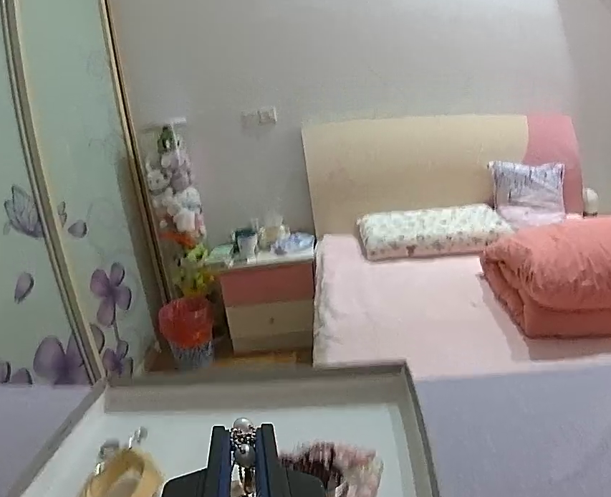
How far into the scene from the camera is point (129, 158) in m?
2.192

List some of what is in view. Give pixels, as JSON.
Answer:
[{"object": "beaded chain", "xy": [244, 447]}]

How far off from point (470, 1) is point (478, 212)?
1.147 meters

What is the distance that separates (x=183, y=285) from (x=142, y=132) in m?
0.847

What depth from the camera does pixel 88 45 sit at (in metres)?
1.853

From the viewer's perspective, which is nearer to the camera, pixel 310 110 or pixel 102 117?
pixel 102 117

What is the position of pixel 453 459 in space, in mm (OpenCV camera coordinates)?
(124, 161, 311)

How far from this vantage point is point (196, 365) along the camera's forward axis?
201.7 cm

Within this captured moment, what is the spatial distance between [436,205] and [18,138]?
187.6cm

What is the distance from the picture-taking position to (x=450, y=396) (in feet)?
1.303

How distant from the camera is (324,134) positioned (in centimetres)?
215.1

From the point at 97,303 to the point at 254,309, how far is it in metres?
0.729

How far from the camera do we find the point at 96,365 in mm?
1584

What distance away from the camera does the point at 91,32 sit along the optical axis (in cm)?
188.3

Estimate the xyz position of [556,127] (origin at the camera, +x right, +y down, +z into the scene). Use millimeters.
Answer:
(1353, -698, 2042)

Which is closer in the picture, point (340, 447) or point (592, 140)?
point (340, 447)

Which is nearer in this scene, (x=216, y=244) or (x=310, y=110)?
(x=310, y=110)

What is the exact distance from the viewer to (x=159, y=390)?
1.414 ft
